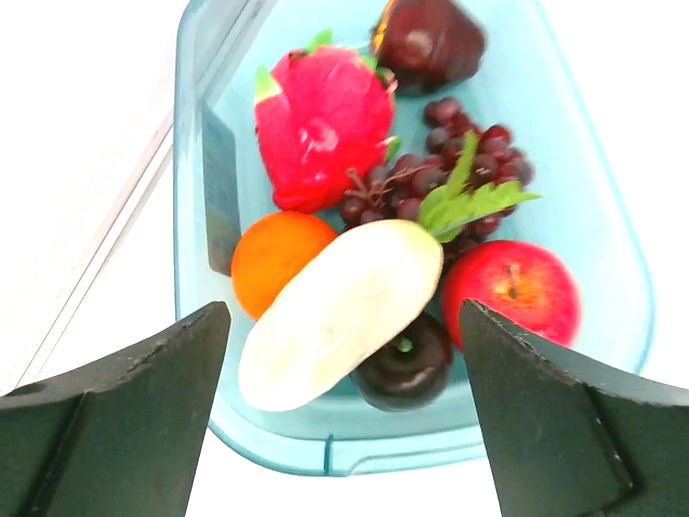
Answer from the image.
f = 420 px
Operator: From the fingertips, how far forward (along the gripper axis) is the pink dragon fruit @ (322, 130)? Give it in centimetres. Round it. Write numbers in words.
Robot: fourteen centimetres
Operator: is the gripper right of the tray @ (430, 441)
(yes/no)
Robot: no
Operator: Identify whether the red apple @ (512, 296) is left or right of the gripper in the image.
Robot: right
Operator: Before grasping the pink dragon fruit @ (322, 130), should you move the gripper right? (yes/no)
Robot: no
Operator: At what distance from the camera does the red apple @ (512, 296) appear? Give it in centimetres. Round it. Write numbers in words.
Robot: twenty-three centimetres
